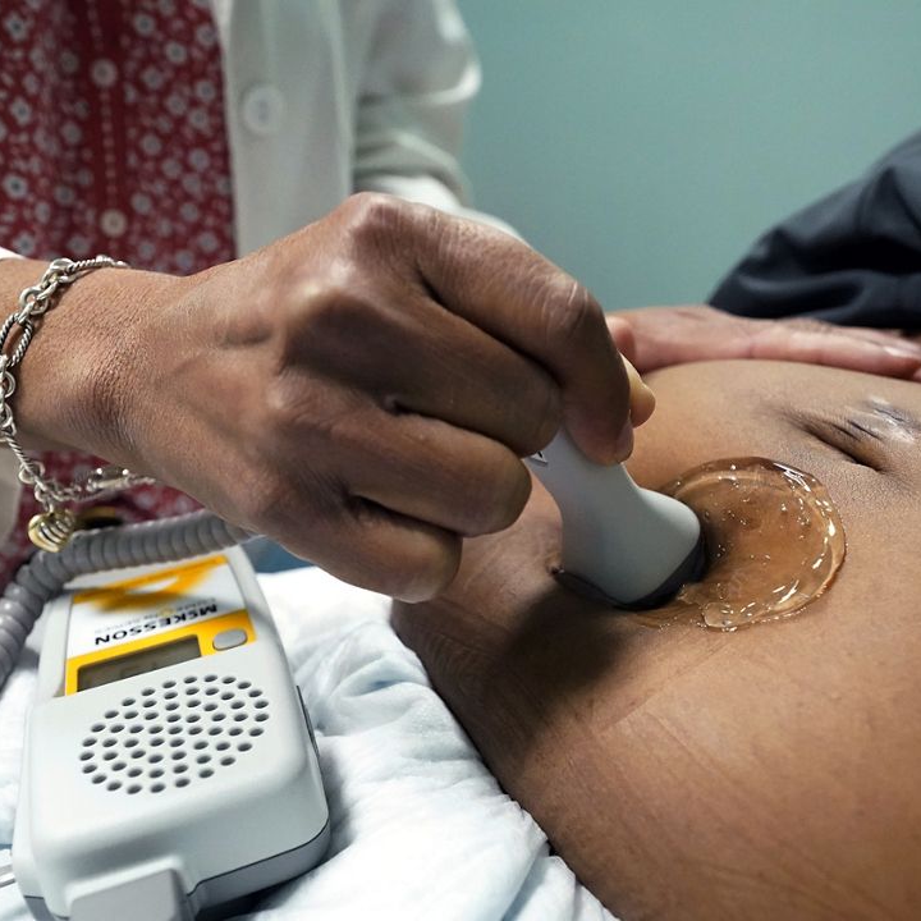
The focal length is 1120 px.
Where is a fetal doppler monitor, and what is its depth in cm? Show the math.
Pixel: (164, 747)
Edges: (141, 915), (189, 560)
Size in pixels = sqrt((189 - 141)^2 + (915 - 560)^2) = 358 px
Real size ≈ 8.7 cm
Depth = focal length * real size / size in pixels = 1120 * 8.7 / 358 = 27.2 cm
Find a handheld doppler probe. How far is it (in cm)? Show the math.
Pixel: (619, 528)
Edges: (539, 450), (679, 586)
Size in pixels = sqrt((679 - 539)^2 + (586 - 450)^2) = 195 px
Real size ≈ 5.3 cm
Depth = focal length * real size / size in pixels = 1120 * 5.3 / 195 = 30.4 cm
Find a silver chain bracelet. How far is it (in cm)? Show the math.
Pixel: (1, 409)
Edges: (47, 266), (58, 551)
Size in pixels = sqrt((58 - 47)^2 + (551 - 266)^2) = 285 px
Real size ≈ 8.7 cm
Depth = focal length * real size / size in pixels = 1120 * 8.7 / 285 = 34.2 cm
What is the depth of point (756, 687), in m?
0.269
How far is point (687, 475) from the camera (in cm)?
35.2
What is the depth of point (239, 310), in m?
0.276
